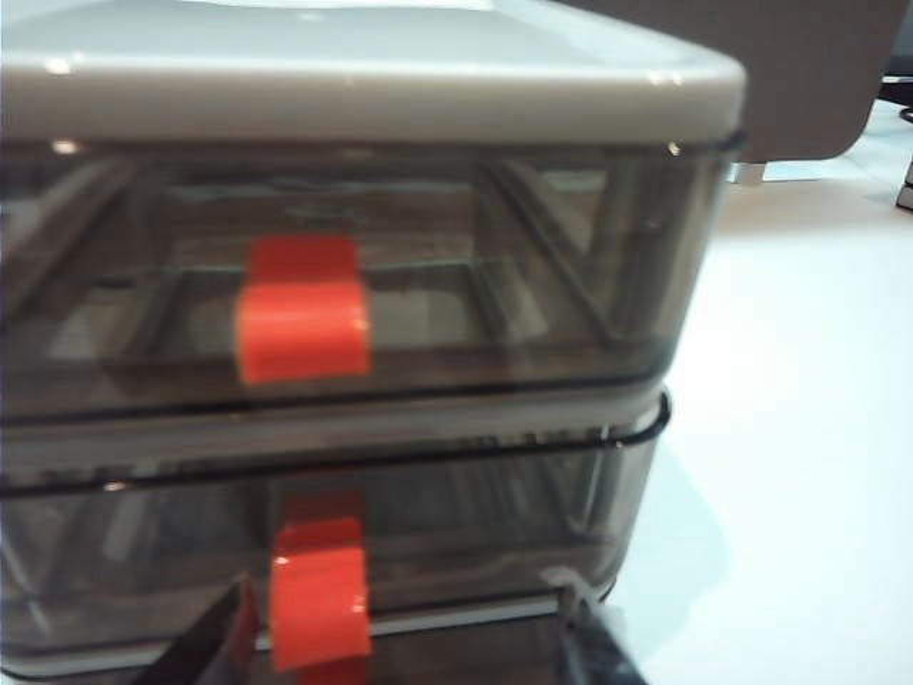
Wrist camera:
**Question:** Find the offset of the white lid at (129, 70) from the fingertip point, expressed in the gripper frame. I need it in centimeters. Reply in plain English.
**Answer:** 3.5 centimeters left, 6.9 centimeters up and 2.6 centimeters forward to reach the white lid.

